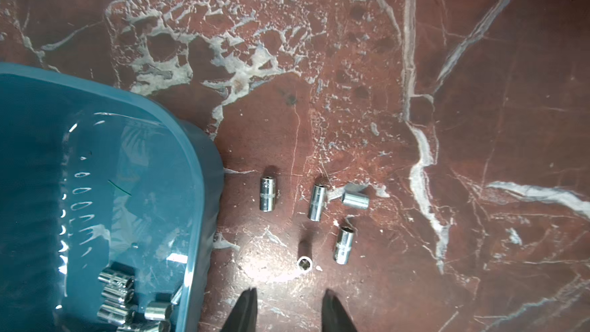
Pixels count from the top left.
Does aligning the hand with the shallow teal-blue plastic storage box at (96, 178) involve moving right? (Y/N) N
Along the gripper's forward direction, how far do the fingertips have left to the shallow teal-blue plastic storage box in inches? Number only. 4.4
